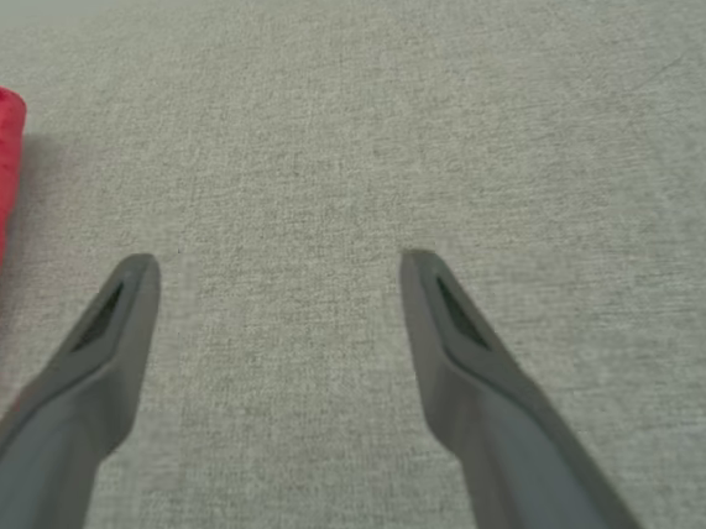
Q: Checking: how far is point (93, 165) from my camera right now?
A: I'd say 22.3 cm.
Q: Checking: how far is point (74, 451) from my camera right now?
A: I'd say 7.1 cm.
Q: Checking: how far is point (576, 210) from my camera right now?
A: I'd say 17.9 cm.
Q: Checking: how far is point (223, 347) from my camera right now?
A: I'd say 16.5 cm.
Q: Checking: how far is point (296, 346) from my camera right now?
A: I'd say 16.3 cm.
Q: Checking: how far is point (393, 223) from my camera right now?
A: I'd say 18.3 cm.
